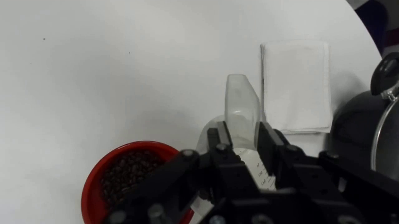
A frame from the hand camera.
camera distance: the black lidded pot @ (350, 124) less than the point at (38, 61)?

No.

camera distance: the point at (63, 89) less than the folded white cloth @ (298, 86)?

Yes.

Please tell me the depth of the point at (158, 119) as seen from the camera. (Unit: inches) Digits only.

15.0

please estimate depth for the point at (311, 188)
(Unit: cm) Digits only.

9.1

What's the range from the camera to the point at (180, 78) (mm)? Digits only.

389

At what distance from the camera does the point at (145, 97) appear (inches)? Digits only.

14.7

